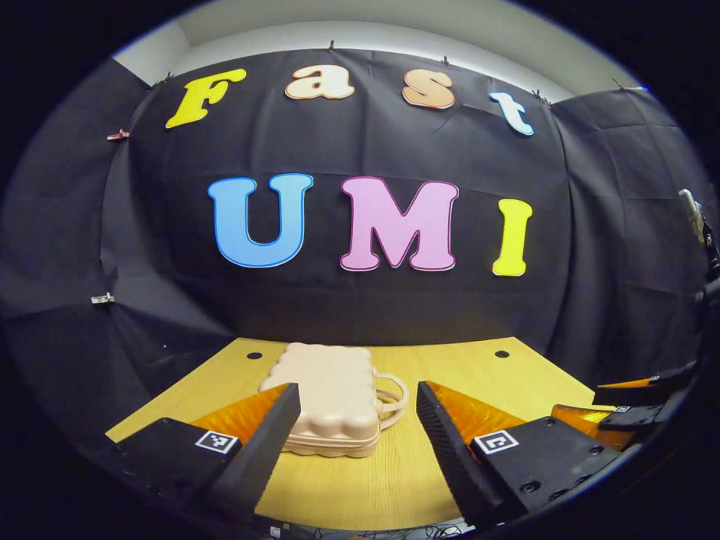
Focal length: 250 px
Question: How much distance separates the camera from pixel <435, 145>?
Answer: About 643 millimetres from the camera.

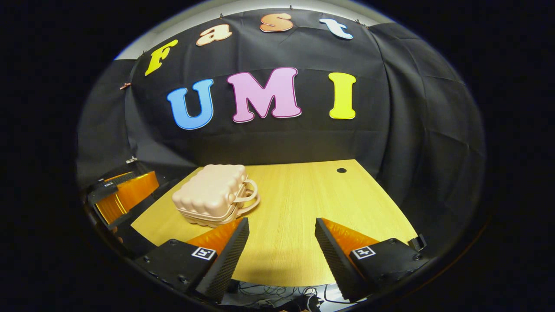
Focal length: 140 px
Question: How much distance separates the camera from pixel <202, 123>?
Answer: About 686 millimetres from the camera.

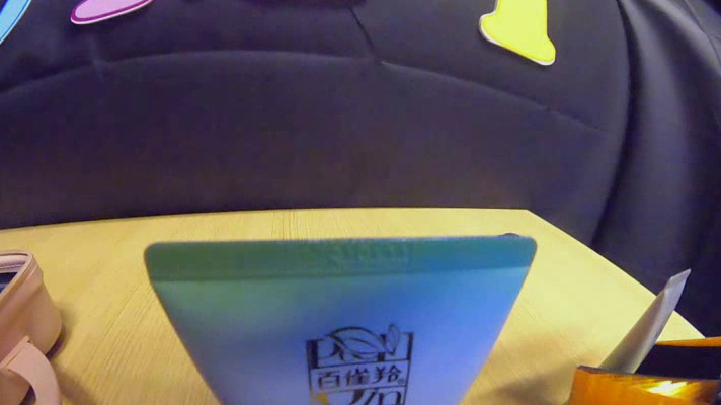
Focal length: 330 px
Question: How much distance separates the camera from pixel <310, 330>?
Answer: About 45 millimetres from the camera.

